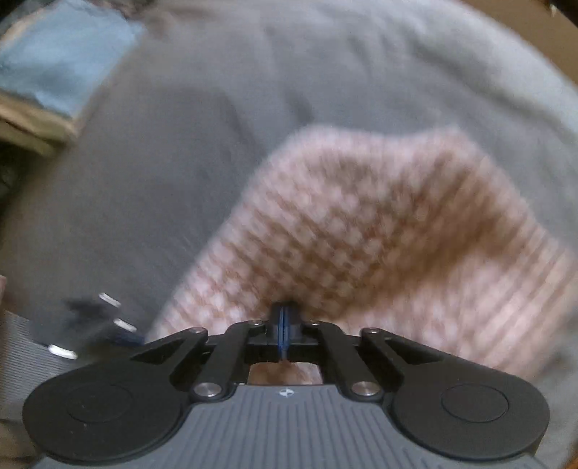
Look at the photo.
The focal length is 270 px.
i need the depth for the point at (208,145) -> 27.9 cm
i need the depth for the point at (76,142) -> 29.5 cm
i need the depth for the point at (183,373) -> 6.9 cm
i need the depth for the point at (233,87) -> 30.5 cm
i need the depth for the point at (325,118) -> 28.3 cm
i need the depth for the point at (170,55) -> 34.9 cm
